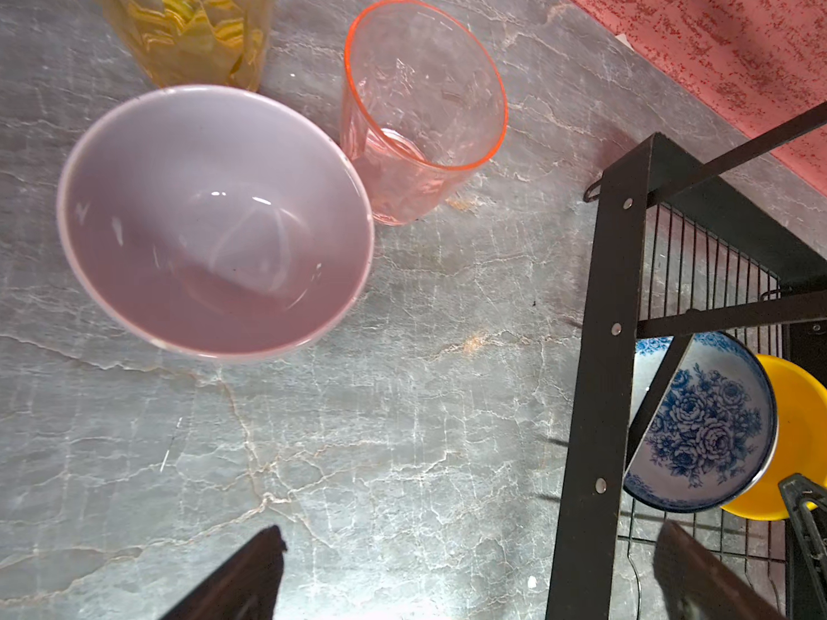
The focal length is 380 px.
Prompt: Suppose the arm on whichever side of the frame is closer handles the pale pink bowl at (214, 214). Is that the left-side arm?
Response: Yes.

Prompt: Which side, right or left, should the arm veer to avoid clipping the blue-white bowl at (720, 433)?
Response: Left.

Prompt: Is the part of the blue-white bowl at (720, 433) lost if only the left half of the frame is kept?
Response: Yes.

